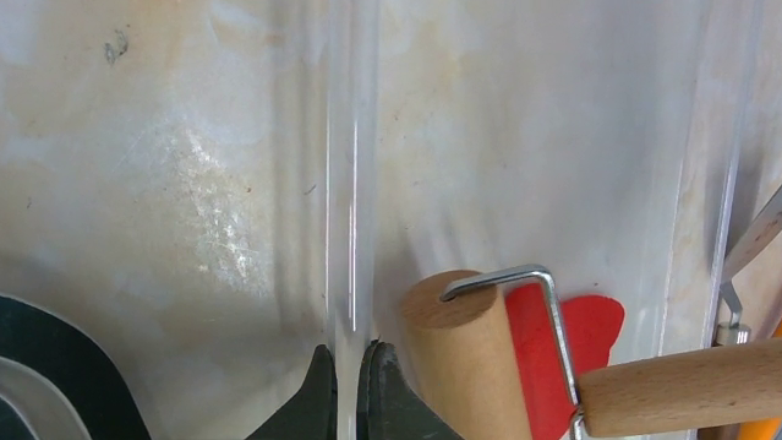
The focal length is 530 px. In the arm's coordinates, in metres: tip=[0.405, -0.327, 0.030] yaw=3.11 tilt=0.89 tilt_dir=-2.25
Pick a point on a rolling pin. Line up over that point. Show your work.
Rolling pin: pixel (780, 376)
Going straight down, the gripper lands at: (331, 345)
Error right in the image ≈ 0.098 m
Error up in the image ≈ -0.006 m
Image right, in the arm's axes = (cos(yaw), sin(yaw)) = (cos(3.11), sin(3.11)) = (-1.000, 0.032)
Image up, in the arm's axes = (-sin(yaw), cos(yaw)) = (-0.032, -1.000)
Move = error right × image right + error up × image up = 0.098 × (-1.000, 0.032) + (-0.006) × (-0.032, -1.000) = (-0.098, 0.009) m
Goal = tip + move = (0.405, -0.327) + (-0.098, 0.009) = (0.307, -0.318) m
Length of the move = √((-0.098)² + 0.009²) = 0.098 m
Lined up before the move (within 0.02 m)? 0.098 ≥ 0.02, so no
